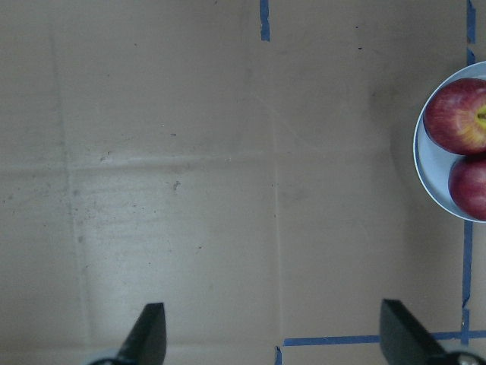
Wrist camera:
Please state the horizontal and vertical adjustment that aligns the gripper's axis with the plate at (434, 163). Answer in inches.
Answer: 8.1 right, 2.3 up
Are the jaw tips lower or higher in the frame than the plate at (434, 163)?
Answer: lower
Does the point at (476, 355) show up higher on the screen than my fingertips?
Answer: no
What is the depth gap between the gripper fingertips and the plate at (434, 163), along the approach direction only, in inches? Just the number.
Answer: 9.9
